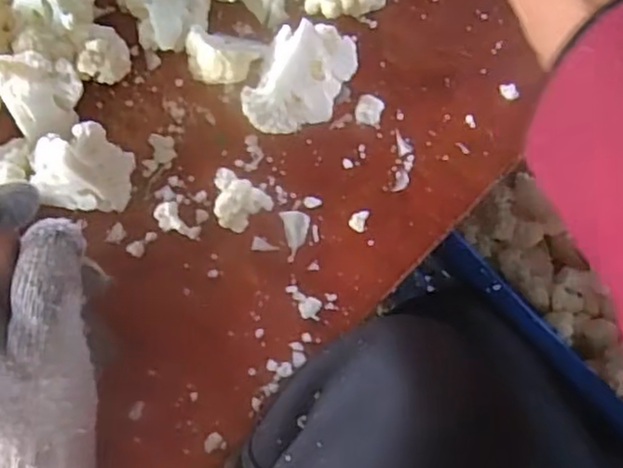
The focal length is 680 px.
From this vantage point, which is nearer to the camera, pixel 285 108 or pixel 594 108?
pixel 594 108

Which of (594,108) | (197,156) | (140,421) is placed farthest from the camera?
(197,156)

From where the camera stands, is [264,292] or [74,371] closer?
[74,371]

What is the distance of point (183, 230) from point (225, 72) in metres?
0.086

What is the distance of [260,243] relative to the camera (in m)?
0.356

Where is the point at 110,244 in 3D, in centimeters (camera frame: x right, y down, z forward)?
(-10.5, 0.6, 35.4)

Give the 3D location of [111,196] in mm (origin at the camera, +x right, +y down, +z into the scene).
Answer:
(-103, -19, 351)

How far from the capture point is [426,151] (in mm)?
372

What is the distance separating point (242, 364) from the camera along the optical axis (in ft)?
1.115

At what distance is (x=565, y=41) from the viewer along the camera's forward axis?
0.287 meters

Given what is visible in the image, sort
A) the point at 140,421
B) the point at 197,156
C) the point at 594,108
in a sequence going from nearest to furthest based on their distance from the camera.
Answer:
the point at 594,108
the point at 140,421
the point at 197,156

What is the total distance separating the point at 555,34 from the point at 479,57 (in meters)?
0.096

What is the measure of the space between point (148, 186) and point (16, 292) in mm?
110

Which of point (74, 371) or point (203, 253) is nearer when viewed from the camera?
point (74, 371)

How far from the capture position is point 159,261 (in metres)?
0.354

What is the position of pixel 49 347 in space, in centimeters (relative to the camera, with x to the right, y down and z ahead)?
(-10.4, 4.5, 26.9)

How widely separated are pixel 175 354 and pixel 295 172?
0.377 ft

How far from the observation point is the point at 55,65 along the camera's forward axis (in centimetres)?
34.6

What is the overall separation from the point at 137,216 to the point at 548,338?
0.265 metres

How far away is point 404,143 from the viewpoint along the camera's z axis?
0.373 meters

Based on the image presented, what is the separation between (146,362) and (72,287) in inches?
3.02

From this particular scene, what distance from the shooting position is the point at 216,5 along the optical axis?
0.391 meters

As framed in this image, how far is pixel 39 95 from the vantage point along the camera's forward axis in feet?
1.123
